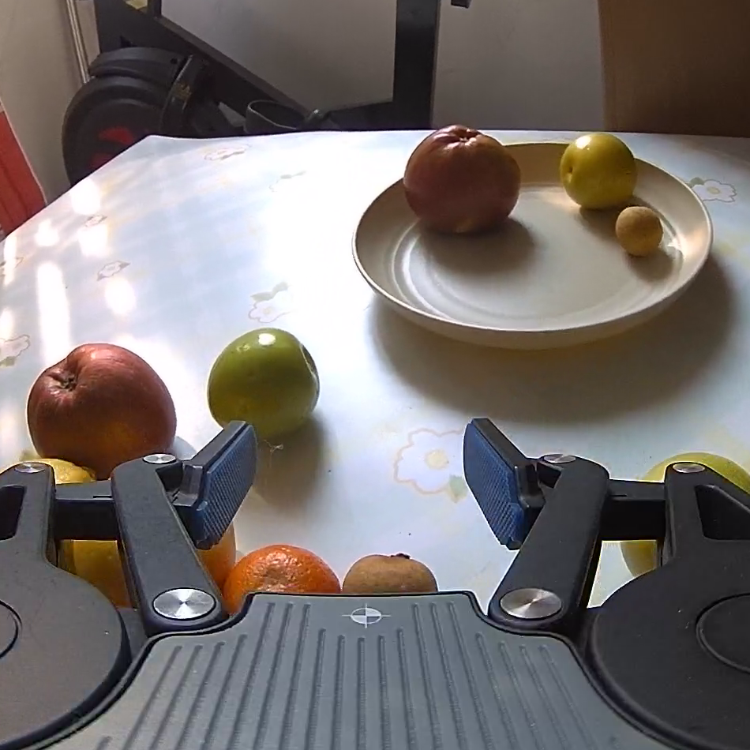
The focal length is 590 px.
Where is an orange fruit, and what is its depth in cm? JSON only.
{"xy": [274, 569], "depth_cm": 16.5}
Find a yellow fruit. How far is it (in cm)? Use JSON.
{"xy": [598, 166], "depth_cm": 31.5}
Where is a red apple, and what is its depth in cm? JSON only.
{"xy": [463, 181], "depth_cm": 31.6}
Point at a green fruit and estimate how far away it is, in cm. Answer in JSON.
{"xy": [265, 380], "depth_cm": 22.9}
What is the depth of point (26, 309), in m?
0.390
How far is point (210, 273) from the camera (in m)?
0.377
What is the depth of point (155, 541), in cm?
7.1
